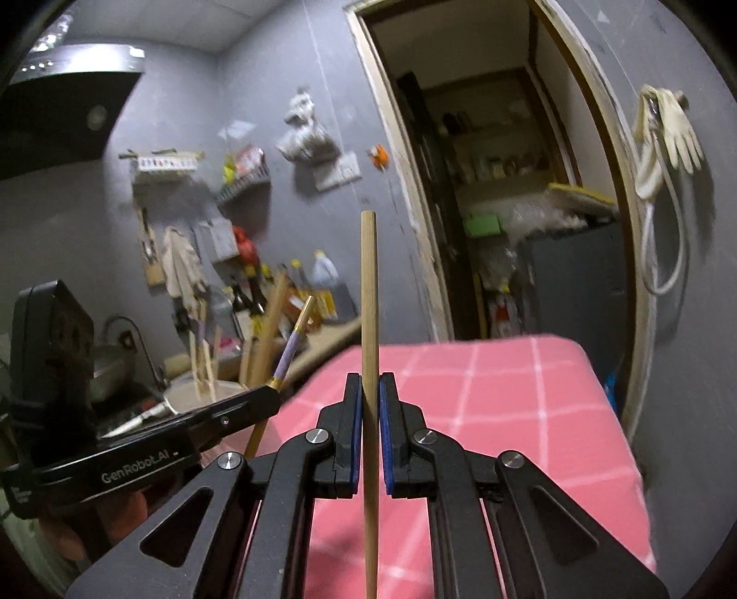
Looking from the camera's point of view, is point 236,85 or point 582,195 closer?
point 582,195

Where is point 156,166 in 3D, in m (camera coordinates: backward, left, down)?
(-0.677, 0.712, -0.483)

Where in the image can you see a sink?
(110, 369)

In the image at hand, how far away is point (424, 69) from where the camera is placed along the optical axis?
1.556 metres

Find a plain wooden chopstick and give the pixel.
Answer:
(369,300)

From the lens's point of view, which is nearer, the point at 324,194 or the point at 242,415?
the point at 242,415

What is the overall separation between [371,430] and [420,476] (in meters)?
0.040

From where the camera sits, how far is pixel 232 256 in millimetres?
1036

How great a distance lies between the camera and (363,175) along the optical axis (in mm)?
847

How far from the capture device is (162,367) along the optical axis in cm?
77.7

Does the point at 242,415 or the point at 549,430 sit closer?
the point at 242,415

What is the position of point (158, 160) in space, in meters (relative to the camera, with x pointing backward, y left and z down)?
(-0.680, 0.714, -0.509)

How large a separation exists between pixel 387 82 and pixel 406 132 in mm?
217

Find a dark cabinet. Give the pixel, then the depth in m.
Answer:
(576,286), 0.936 m

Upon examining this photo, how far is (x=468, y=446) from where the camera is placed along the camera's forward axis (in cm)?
27.4

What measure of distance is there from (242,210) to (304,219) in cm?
35.9

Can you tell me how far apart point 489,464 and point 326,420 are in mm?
56

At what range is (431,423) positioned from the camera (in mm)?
331

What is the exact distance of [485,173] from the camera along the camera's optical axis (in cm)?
176.1

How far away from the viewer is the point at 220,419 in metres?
0.123
